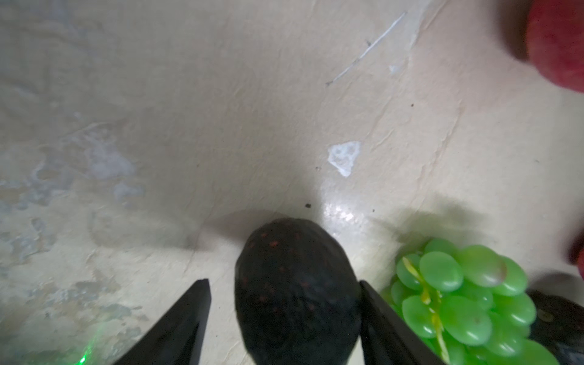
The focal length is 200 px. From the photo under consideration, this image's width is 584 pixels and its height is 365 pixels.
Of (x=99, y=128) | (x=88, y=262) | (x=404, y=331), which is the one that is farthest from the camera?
(x=88, y=262)

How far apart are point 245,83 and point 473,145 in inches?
4.80

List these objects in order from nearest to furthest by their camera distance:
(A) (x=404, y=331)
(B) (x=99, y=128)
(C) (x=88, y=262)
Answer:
(A) (x=404, y=331) → (B) (x=99, y=128) → (C) (x=88, y=262)

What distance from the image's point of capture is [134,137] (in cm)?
9.0

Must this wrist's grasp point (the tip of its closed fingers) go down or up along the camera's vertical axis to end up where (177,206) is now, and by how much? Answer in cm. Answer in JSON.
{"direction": "up", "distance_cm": 3.7}

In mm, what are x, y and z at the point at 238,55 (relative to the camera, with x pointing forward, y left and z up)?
(83, 17, 46)

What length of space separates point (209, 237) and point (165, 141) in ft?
0.167

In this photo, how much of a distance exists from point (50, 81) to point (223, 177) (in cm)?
7.4

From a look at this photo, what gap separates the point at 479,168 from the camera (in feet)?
0.376

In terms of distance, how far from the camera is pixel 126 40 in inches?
3.05

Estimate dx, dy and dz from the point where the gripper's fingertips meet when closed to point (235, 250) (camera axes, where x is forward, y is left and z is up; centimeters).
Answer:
(2.2, 2.5, 1.2)

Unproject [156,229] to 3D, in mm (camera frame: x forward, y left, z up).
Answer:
(106, 64, -26)

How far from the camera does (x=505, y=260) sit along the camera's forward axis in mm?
107

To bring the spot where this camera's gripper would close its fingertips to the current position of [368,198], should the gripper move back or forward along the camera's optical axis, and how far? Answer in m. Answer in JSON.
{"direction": "forward", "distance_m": 0.019}

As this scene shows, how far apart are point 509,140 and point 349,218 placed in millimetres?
94

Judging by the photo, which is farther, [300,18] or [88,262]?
[88,262]

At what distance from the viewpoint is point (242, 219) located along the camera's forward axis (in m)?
0.109

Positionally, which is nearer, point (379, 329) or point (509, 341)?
point (379, 329)

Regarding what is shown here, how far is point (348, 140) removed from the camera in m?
0.101

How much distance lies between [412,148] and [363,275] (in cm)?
7.9

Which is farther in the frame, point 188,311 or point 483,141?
point 483,141

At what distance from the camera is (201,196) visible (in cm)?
10.3

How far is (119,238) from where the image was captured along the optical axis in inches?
4.15

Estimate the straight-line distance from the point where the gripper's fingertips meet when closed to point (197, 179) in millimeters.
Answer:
64

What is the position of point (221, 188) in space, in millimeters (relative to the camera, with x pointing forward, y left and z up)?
(102, 30, -5)

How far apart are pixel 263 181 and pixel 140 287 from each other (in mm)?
92

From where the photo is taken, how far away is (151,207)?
102 mm
